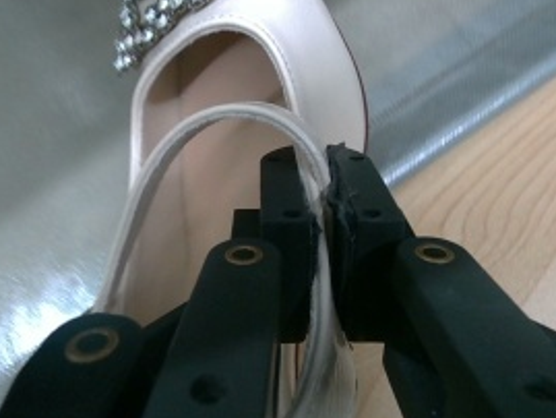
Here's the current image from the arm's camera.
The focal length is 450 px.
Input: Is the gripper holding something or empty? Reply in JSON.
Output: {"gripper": "holding something"}
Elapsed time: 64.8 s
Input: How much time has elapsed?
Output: 64.8 s
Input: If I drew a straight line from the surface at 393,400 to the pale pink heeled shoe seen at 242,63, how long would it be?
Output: approximately 139 millimetres
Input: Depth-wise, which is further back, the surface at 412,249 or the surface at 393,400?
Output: the surface at 393,400
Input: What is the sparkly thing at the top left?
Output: It is a cluster of shiny, jewel-like decorations on a shoe.
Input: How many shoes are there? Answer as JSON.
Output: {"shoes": 1}
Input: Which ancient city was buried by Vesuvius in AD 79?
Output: Pompeii
